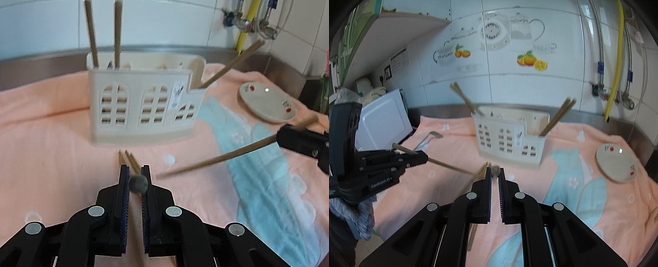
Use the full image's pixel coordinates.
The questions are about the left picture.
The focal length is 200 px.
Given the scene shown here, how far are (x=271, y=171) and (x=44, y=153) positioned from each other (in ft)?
1.358

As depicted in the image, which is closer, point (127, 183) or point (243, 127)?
point (127, 183)

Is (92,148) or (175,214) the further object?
(92,148)

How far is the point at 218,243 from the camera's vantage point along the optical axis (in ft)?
0.223

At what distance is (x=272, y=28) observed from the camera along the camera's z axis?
472 mm

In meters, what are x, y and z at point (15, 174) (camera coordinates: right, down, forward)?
(-0.220, 0.068, 0.241)

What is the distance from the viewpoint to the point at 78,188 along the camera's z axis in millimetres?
261

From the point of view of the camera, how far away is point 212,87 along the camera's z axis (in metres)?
0.553

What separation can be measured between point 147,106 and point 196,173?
0.441 feet

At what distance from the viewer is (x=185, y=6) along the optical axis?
0.396 meters

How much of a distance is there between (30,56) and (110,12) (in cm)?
17.8

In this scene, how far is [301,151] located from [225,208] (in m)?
0.182

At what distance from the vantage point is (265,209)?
0.960 feet

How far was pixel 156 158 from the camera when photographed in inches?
13.30

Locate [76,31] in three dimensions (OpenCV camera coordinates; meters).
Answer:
(-0.165, -0.196, 0.328)

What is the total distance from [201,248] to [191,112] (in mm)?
300

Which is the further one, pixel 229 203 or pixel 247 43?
pixel 247 43

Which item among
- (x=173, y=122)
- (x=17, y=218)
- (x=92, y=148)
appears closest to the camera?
(x=17, y=218)

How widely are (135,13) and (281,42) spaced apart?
0.538 m

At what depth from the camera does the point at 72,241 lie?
5.9 cm

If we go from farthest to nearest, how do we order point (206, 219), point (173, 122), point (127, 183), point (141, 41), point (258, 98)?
point (258, 98) → point (141, 41) → point (173, 122) → point (206, 219) → point (127, 183)

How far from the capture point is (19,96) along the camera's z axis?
31.3cm

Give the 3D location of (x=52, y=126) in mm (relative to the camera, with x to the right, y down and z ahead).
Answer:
(-206, -11, 334)
